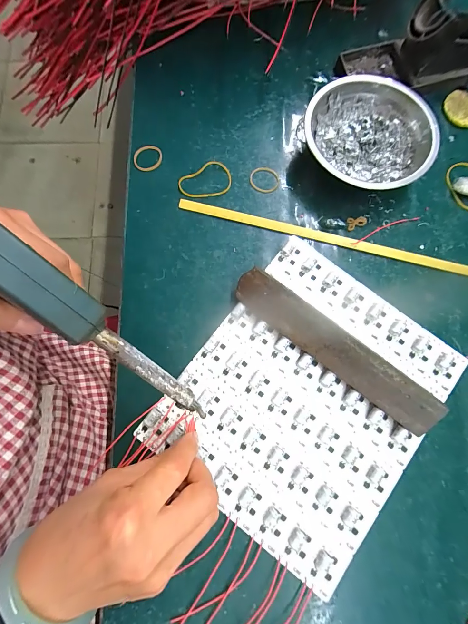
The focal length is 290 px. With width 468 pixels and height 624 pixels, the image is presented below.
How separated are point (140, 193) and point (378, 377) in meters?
0.289

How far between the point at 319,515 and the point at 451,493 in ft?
0.387

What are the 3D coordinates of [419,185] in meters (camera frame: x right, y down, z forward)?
(0.201, -0.136, 0.317)

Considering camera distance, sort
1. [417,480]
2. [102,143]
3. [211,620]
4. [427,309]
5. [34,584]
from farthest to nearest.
1. [102,143]
2. [427,309]
3. [417,480]
4. [211,620]
5. [34,584]

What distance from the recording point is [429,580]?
24.2 centimetres

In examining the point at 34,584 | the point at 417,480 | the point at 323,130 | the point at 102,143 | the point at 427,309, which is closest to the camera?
the point at 34,584

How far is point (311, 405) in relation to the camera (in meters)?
0.263

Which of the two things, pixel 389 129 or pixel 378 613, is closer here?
pixel 378 613

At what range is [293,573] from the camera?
235 mm

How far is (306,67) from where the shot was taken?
344mm

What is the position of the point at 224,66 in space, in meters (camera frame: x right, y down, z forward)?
(-0.011, -0.288, 0.345)

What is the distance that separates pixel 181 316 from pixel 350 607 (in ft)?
0.901

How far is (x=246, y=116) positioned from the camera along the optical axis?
0.326 metres

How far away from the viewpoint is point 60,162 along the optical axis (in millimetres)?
1137

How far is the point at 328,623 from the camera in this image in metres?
0.231

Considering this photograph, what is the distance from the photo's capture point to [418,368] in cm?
27.4

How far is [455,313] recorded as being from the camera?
0.284 m

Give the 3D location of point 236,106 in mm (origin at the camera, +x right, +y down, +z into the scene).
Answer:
(3, -232, 331)

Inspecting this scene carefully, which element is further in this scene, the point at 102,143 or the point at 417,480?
the point at 102,143

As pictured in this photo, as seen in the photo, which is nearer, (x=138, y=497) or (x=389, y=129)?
(x=138, y=497)

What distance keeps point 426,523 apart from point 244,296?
24.9cm

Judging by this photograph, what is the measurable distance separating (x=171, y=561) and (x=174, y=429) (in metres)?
0.089

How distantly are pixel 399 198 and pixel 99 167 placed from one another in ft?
3.684
